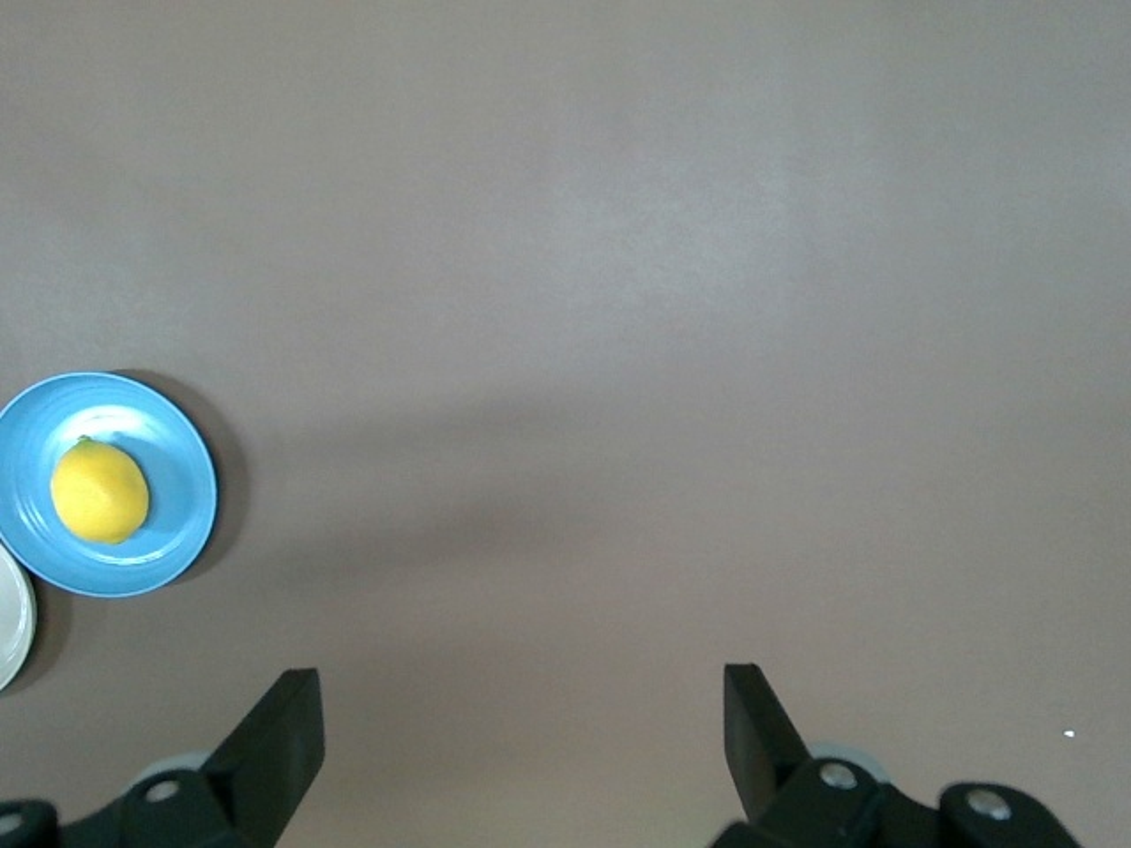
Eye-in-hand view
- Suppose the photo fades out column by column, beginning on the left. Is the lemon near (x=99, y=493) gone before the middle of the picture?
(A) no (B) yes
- B
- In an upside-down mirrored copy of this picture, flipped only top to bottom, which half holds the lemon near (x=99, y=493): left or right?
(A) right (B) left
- B
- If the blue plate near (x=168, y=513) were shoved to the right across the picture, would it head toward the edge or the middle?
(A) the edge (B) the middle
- B
